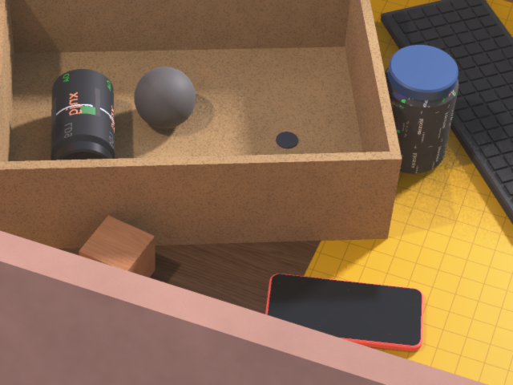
In camera coordinates, the coin located at [287, 139] has a depth of 5 feet.
From where the picture was taken, the jar located at [82, 116] is about 5 feet away.
The range from the camera to the phone located at [350, 310] is 5 feet.
